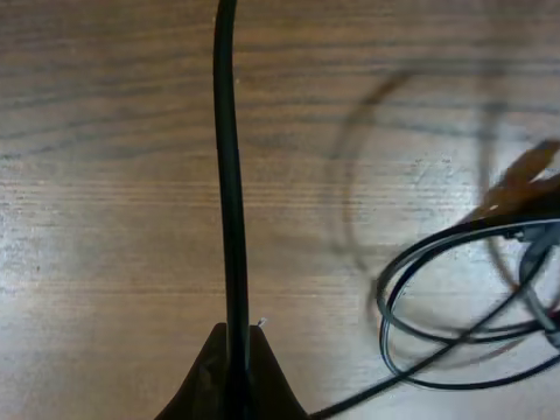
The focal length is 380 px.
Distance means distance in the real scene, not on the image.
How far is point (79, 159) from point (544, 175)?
16.4 cm

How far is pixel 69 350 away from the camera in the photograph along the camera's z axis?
0.172 metres

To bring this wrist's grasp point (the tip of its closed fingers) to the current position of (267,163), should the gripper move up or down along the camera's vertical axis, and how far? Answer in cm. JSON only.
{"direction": "up", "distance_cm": 5.0}

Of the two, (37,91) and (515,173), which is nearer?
(37,91)

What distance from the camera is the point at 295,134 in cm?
12.7

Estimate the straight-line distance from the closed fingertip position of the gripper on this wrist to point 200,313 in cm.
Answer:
7.6

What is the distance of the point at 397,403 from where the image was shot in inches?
8.30

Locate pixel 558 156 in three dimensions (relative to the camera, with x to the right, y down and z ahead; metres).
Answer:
(0.096, -0.018, 0.140)

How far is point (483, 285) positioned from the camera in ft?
0.555

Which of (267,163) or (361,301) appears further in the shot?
(361,301)

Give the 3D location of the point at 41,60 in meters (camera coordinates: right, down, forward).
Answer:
(-0.072, -0.045, 0.107)

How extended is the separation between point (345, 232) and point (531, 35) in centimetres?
8.4

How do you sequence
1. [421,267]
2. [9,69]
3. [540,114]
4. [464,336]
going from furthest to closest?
1. [464,336]
2. [421,267]
3. [540,114]
4. [9,69]

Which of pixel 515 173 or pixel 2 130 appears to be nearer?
pixel 2 130

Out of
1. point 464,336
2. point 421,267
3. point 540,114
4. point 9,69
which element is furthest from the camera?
point 464,336

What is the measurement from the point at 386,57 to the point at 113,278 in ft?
0.427

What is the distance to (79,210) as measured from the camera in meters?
0.134

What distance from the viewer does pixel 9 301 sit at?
15.4 cm

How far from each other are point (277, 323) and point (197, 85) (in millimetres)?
109

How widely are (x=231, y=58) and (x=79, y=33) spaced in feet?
0.146

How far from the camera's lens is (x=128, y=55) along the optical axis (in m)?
0.109

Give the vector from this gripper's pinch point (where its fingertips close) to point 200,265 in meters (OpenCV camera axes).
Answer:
(-0.023, -0.011, 0.057)

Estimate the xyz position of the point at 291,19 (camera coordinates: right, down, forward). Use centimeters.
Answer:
(0.3, -5.5, 10.9)

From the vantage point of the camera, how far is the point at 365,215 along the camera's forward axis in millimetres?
146

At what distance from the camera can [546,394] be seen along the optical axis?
0.705 feet

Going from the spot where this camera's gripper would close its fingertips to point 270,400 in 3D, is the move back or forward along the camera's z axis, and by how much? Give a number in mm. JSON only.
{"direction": "back", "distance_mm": 35}

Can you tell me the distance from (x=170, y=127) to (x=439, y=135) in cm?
9.0
